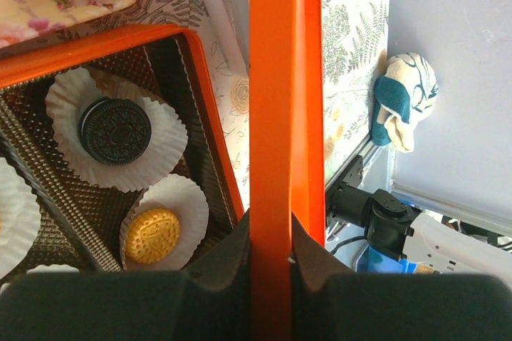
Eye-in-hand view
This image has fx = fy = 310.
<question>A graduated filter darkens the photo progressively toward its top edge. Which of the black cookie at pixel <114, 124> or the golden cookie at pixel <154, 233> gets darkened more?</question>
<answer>the black cookie</answer>
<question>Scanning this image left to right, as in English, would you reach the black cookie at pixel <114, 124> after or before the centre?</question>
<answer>before</answer>
